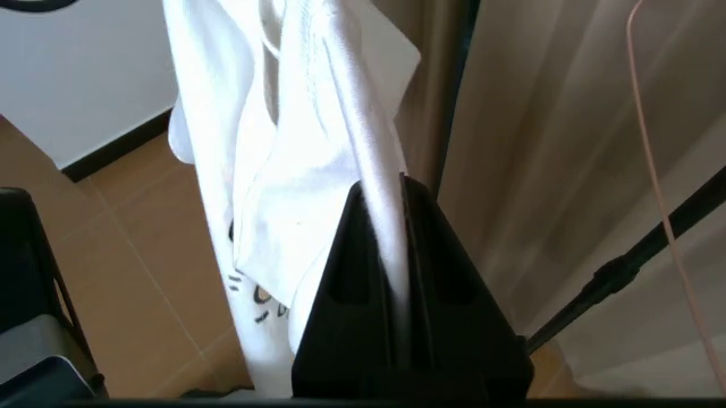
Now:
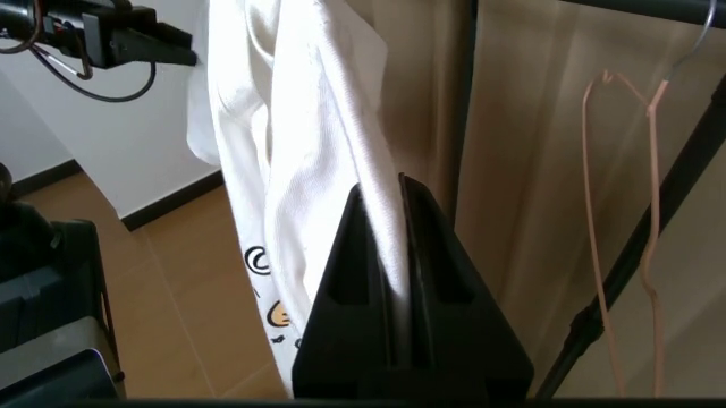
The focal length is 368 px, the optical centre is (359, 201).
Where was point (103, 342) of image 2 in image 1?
[70, 343]
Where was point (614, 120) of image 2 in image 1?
[648, 43]
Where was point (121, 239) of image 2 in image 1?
[67, 190]
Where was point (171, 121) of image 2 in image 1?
[105, 51]
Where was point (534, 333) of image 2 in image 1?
[520, 266]
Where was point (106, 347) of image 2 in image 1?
[74, 348]
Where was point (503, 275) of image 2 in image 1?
[492, 213]
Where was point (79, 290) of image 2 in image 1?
[25, 280]
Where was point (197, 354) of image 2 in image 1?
[174, 309]
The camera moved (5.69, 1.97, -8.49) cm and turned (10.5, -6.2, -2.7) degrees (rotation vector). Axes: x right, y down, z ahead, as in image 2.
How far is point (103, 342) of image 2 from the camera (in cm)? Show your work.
In image 1: (70, 343)
Lens distortion: small
Without the rotation = (70, 343) rotated by (-10.5, 6.2, 2.7) degrees = (101, 398)
Disparity in y = 398 − 342 = 56 px
Pixels from centre = 398 − 201 = 197 px
Depth = (focal length × move down − pixels from centre × move ahead) / disparity = (368 × 1.97 − 197 × (-8.49)) / 56 = (724.96 − (-1672.53)) / 56 = 2397.49 / 56 = 42.8 cm
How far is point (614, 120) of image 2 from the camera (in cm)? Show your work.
In image 1: (648, 43)
Lens distortion: small
Without the rotation = (648, 43) rotated by (-10.5, 6.2, 2.7) degrees = (704, 122)
Disparity in x = 704 − 614 = 90 px
Pixels from centre = 704 − 359 = 345 px
Depth = (focal length × move right − pixels from centre × move ahead) / disparity = (368 × 5.69 − 345 × (-8.49)) / 90 = (2093.92 − (-2929.05)) / 90 = 5022.97 / 90 = 55.8 cm
